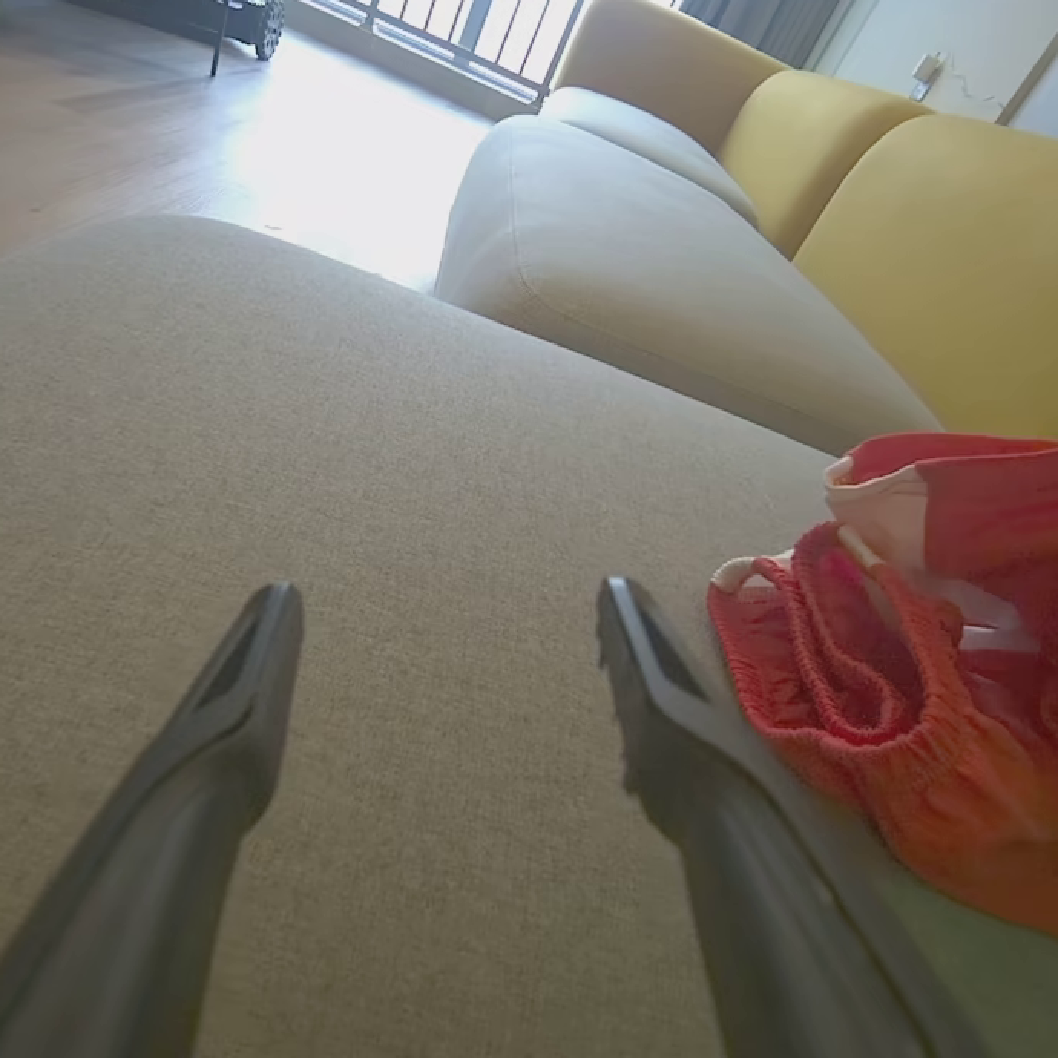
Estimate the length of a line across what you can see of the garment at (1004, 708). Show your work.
Real size ~ 14.9 cm
Edge pixels: (976, 907), (1043, 441)
Size in pixels = sqrt((1043 - 976)**2 + (907 - 441)**2) = 471 px
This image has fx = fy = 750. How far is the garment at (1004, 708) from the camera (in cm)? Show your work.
Depth = focal length * real size / size in pixels = 750 * 14.9 / 471 = 23.7 cm
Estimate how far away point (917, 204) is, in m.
1.233
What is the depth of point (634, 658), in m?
0.088
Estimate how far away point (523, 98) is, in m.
3.529
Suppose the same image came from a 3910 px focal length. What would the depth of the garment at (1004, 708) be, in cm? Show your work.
Depth = focal length * real size / size in pixels = 3910 * 14.9 / 471 = 123.7 cm
